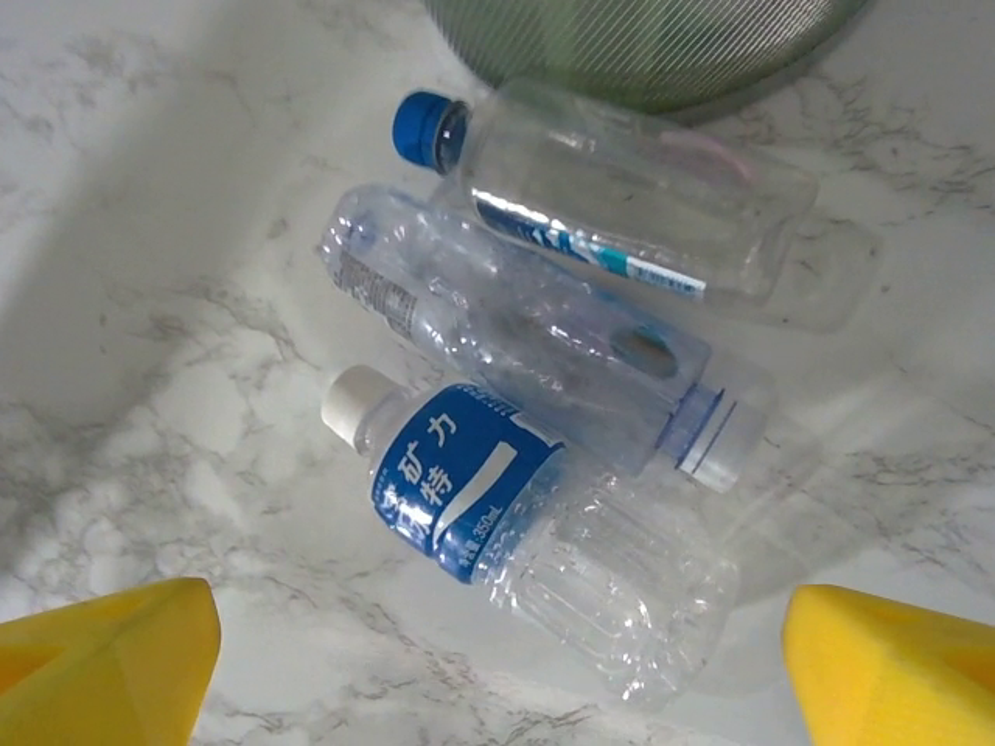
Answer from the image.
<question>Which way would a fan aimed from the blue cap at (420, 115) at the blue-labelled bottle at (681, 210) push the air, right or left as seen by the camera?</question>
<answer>Right</answer>
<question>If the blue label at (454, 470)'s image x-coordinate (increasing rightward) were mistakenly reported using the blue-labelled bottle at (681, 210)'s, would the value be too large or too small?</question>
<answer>Too large</answer>
